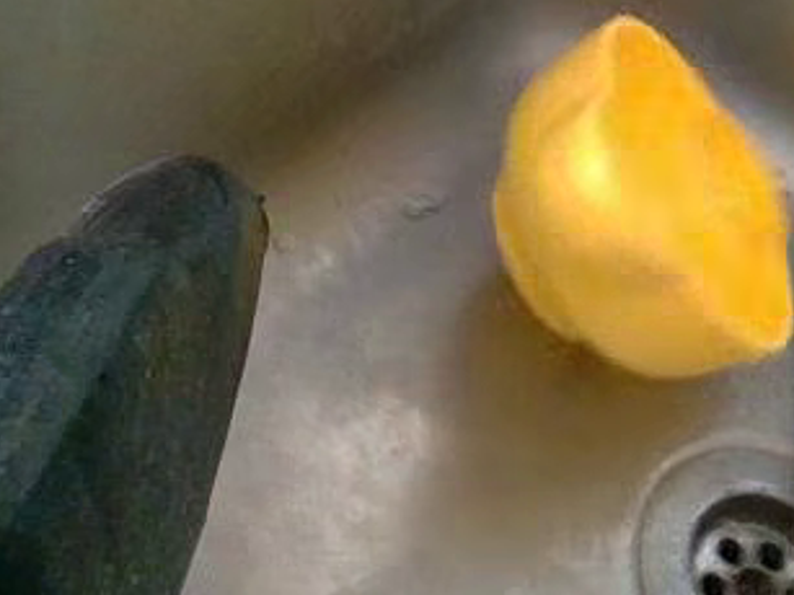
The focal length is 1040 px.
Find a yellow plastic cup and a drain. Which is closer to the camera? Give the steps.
Yellow plastic cup: pixel (637, 210), depth ≈ 26.9 cm
Drain: pixel (720, 541), depth ≈ 30.8 cm
Comparison: 26.9 < 30.8
Answer: yellow plastic cup
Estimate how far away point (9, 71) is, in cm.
20.6
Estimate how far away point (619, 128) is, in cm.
27.8
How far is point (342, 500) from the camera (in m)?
0.29
